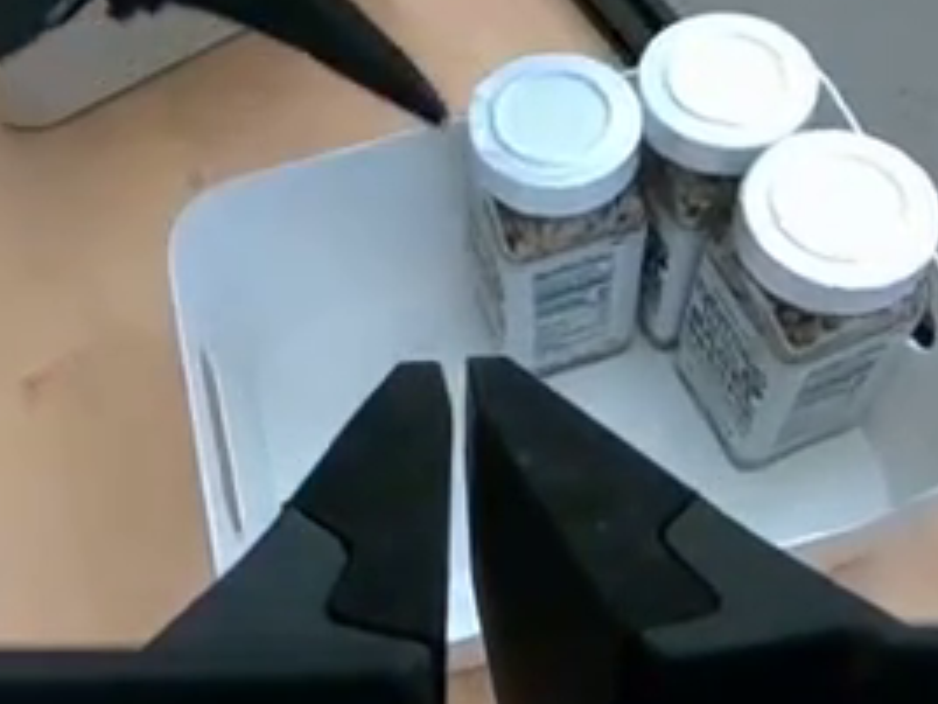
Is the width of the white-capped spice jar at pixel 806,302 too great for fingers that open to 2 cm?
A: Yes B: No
A
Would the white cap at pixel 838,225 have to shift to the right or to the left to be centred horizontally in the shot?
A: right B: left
B
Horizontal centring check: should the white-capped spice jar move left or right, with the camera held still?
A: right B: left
B
